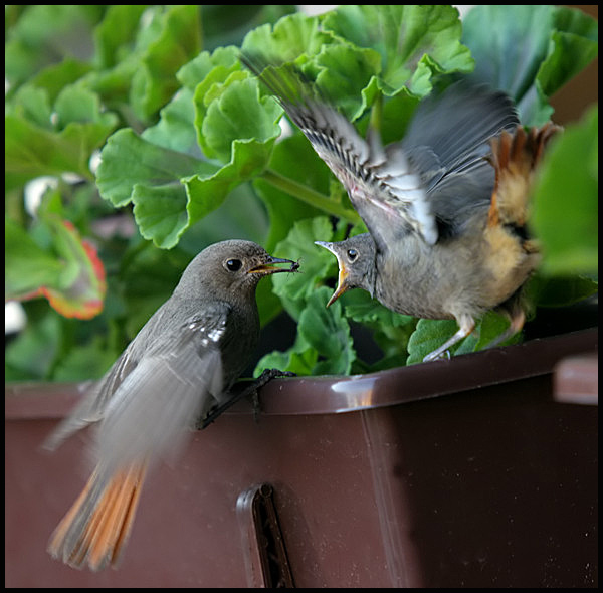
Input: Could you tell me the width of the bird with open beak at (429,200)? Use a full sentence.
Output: The bird with open beak at (429,200) is roughly 132 millimetres across.
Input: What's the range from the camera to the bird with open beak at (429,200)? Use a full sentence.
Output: The bird with open beak at (429,200) appears at a camera distance of 437 millimetres.
